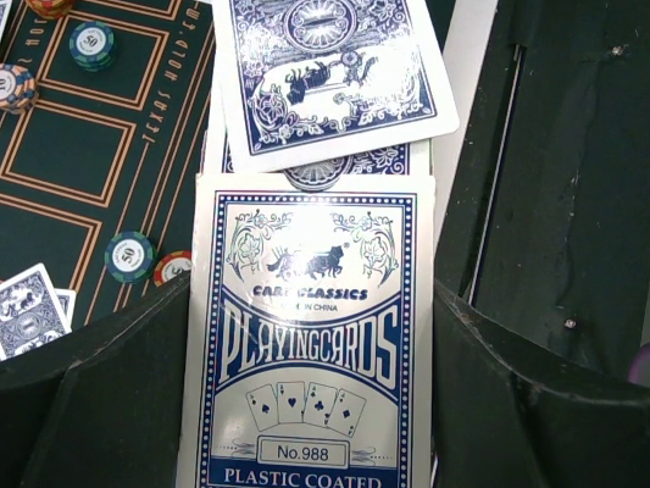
How far does the spot at pixel (182, 482) lie from the point of view of this shot?
1) 47 cm 2) 93 cm 3) 12 cm 4) 24 cm
Answer: 3
how far away is the spot at pixel (273, 375) from the camera in this shot
1) 12 cm 2) 54 cm 3) 20 cm 4) 33 cm
Answer: 1
Given the spot at pixel (638, 456) and the spot at pixel (633, 132), return the one closer to the camera.
1) the spot at pixel (633, 132) 2) the spot at pixel (638, 456)
Answer: 2
Check if the spot at pixel (139, 460) is closer to camera than the spot at pixel (422, 236).
1) Yes 2) No
Answer: 1
Give the depth of the spot at pixel (575, 398) relative to the camera.
1) 12 cm 2) 6 cm
Answer: 2
